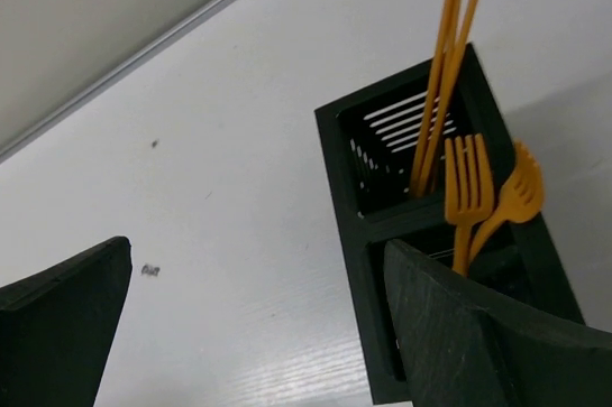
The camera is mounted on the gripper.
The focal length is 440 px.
Operator: From fingertips to the black container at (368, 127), what's the distance?
Robot: about 19.1 cm
Operator: How far away from the viewer does the fork at (468, 176) sit?
Robot: about 22.0 cm
Operator: The fork at (468, 176) - right of the hand or not? Return a boolean.
Robot: true
